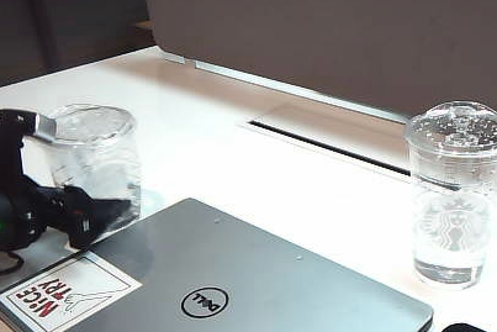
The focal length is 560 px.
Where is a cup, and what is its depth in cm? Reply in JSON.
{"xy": [463, 143], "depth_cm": 44.8}
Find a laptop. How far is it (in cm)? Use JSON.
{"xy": [194, 322], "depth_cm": 47.0}
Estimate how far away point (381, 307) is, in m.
0.476
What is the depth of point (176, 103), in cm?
97.7
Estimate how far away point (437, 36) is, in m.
0.755
